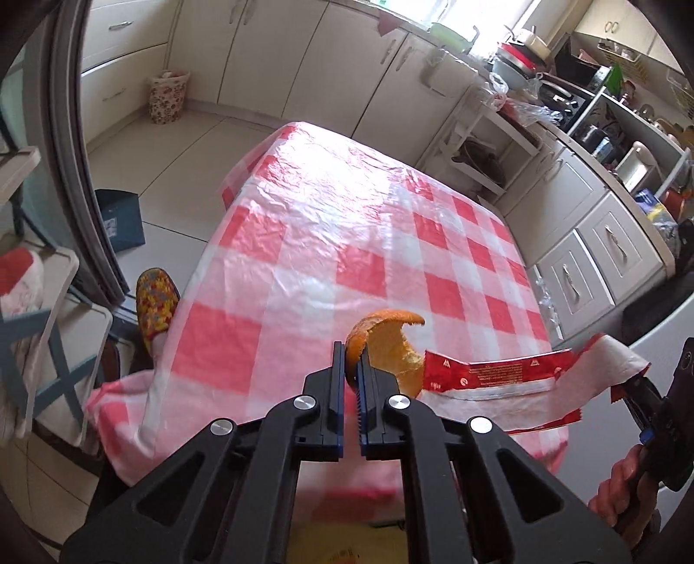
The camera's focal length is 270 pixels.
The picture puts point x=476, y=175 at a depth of 103.8 centimetres.
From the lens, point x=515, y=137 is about 85.4 centimetres away.
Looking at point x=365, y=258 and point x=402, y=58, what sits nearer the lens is point x=365, y=258.
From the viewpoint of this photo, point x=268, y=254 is 22.5 centimetres away.
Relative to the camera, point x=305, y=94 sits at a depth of 101.6 centimetres.
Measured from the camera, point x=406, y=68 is 87.2 centimetres away.
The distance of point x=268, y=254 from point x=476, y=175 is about 114.3 centimetres.
